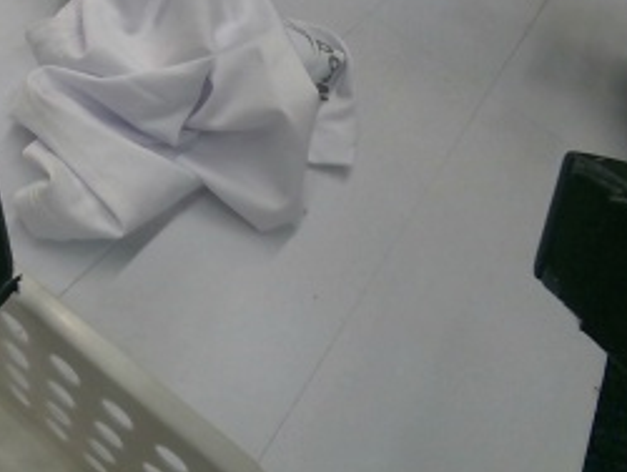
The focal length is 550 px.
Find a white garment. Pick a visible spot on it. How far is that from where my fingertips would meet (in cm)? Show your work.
Where the fingertips would meet: at (257, 197), depth ≈ 10.8 cm
White garment: at (169, 106), depth ≈ 21.9 cm
Ahead = object depth - fingertip depth = 21.9 - 10.8 = 11.1 cm
Right of the fingertips ≈ -3.1 cm
Down from the fingertips ≈ -4.1 cm
Straight-line distance = √(ahead² + right² + down²) = √(11.1² + (-3.1)² + (-4.1)²) = 12.2 cm
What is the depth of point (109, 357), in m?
0.108
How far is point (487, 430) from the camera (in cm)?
21.5
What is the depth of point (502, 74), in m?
0.365
